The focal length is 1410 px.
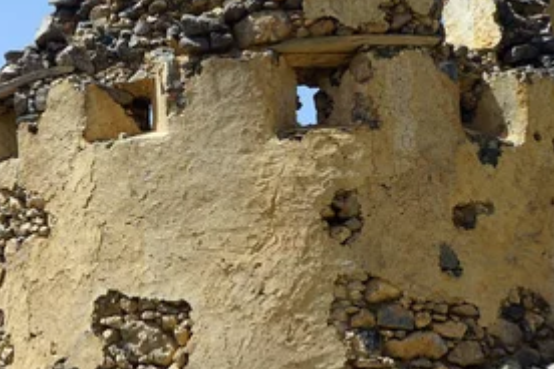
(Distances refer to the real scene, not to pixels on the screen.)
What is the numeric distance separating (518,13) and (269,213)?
3828mm

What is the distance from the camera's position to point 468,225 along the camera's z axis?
10.7m

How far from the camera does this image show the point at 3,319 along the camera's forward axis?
11408mm

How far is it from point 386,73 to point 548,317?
2283 millimetres

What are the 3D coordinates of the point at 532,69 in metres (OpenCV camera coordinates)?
(2.05, -0.93, 11.56)

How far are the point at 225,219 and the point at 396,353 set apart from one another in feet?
5.05

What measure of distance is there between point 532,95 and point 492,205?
109 centimetres

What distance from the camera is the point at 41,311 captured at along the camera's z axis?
429 inches

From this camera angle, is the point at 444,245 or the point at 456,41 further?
the point at 456,41

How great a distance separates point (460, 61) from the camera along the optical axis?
11265 millimetres

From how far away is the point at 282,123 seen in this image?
10486 millimetres

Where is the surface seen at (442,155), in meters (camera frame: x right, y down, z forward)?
(1.22, -0.22, 10.61)

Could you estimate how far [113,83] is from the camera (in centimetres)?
1101

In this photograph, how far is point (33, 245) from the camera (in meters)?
11.1

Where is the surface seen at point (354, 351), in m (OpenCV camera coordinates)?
(0.54, 1.17, 9.95)

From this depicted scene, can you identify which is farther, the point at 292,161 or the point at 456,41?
the point at 456,41

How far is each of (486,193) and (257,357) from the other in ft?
7.42

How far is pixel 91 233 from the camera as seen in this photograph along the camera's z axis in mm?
10556

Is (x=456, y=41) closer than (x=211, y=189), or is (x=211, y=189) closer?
(x=211, y=189)

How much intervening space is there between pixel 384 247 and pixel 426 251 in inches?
13.8

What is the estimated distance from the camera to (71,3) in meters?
11.4
